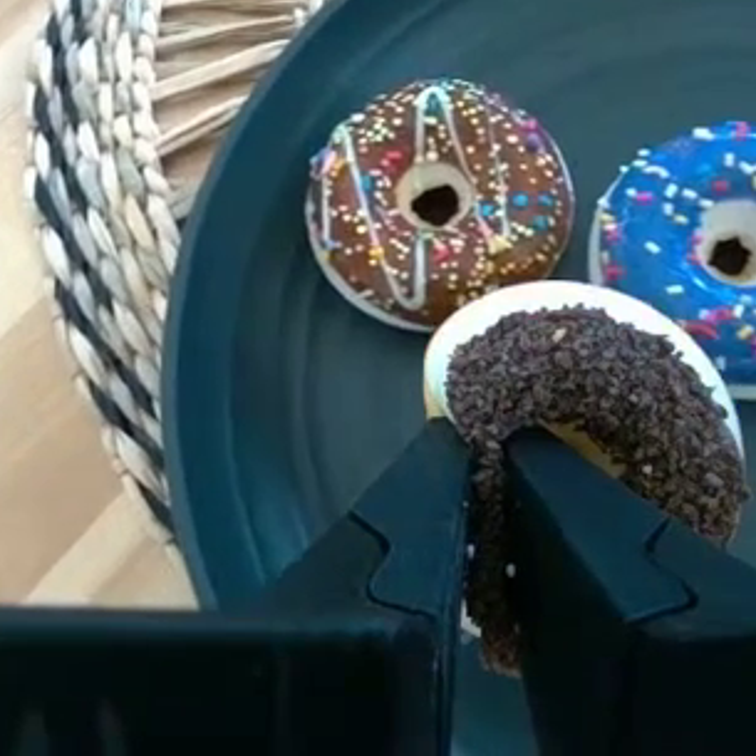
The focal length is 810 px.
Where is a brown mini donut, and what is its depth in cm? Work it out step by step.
Location: (442, 182)
Opposite edges: (317, 252), (553, 145)
Size in pixels = sqrt((553 - 317)^2 + (252 - 145)^2) = 259 px
Actual size ≈ 4.6 cm
Distance = focal length * actual size / size in pixels = 810 * 4.6 / 259 = 14.4 cm
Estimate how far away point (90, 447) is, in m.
0.16
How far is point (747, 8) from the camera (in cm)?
16.2
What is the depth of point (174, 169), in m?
0.18
